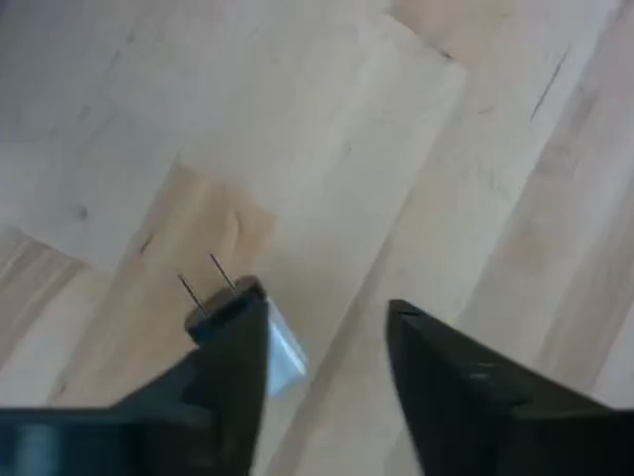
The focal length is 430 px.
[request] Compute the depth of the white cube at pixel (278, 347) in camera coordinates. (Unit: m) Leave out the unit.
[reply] 0.155
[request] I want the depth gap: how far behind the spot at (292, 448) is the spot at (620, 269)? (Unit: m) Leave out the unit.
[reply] 0.033
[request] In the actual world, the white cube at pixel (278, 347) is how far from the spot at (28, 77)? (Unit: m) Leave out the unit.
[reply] 0.128
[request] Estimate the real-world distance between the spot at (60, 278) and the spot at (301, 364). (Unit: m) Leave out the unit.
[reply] 0.094
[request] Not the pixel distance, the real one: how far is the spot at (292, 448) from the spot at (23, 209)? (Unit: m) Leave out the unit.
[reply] 0.135
